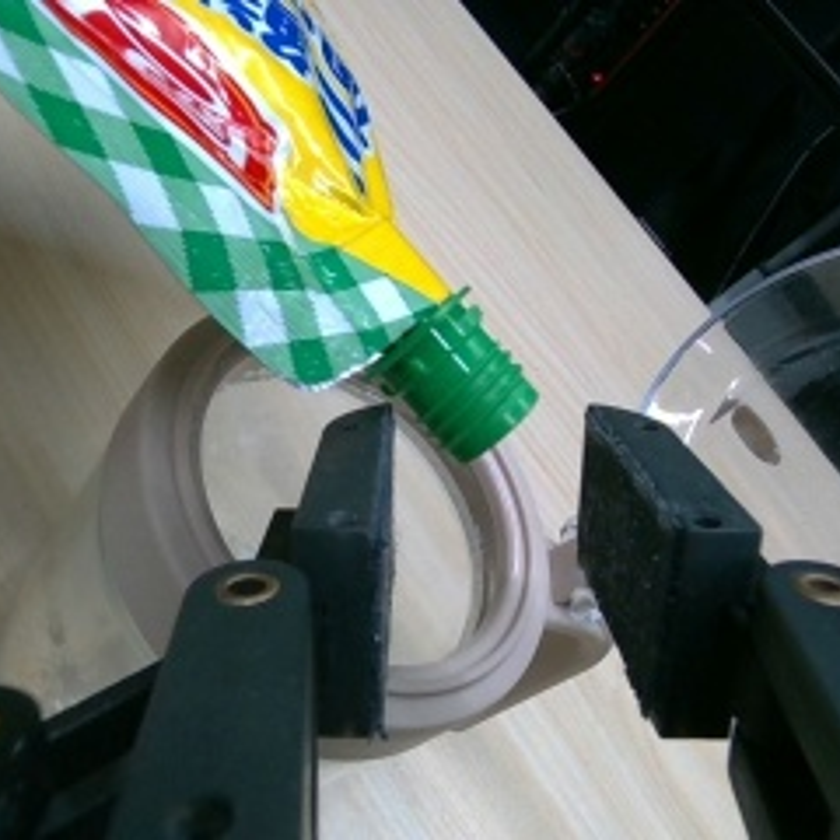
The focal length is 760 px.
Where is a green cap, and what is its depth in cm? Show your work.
Location: (446, 369)
Edges: (409, 329), (510, 430)
Apparent span = sqrt((510 - 409)^2 + (430 - 329)^2) = 143 px
Real span ≈ 2.0 cm
Distance from the camera = focal length * real span / apparent span = 760 * 2.0 / 143 = 10.6 cm
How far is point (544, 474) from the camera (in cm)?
32.4
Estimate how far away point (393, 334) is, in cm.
10.0
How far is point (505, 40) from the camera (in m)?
1.708
